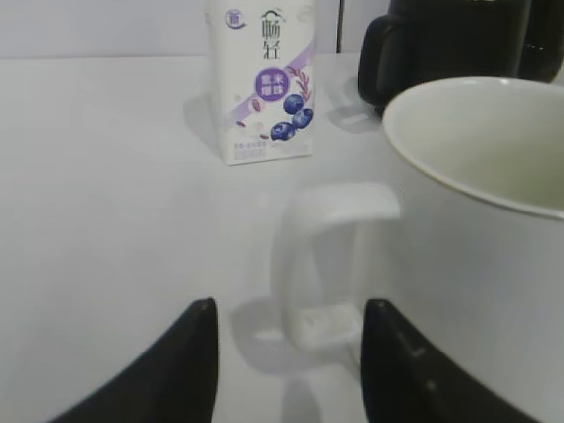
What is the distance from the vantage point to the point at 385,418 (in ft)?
0.32

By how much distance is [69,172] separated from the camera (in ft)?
0.90

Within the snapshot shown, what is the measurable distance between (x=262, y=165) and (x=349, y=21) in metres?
0.23

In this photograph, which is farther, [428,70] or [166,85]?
[166,85]

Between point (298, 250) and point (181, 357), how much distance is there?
0.177 feet

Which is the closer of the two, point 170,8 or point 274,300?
point 274,300

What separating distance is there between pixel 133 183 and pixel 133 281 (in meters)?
0.08

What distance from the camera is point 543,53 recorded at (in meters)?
0.37

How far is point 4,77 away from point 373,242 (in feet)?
1.20

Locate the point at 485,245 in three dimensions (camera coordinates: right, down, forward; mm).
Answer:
(47, 8, 115)

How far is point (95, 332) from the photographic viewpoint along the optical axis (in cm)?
18.3

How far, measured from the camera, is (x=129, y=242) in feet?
0.74

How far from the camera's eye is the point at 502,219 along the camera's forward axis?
0.359 feet

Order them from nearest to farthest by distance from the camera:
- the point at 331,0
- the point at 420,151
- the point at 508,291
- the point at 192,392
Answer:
the point at 192,392 < the point at 508,291 < the point at 420,151 < the point at 331,0

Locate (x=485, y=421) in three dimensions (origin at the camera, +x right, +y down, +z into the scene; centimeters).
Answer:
(2.8, 2.9, 7.0)

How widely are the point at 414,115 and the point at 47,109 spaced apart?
0.28 metres

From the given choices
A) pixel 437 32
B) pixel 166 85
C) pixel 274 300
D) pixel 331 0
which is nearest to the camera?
pixel 274 300

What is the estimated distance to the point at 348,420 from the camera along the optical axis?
156 mm

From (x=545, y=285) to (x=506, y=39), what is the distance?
0.21 metres

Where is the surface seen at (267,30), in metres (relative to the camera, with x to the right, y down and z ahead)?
(-0.007, -0.091, 0.244)

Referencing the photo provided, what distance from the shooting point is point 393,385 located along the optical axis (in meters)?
0.09

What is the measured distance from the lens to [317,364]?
17.3cm

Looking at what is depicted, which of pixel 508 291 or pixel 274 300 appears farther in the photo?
pixel 274 300
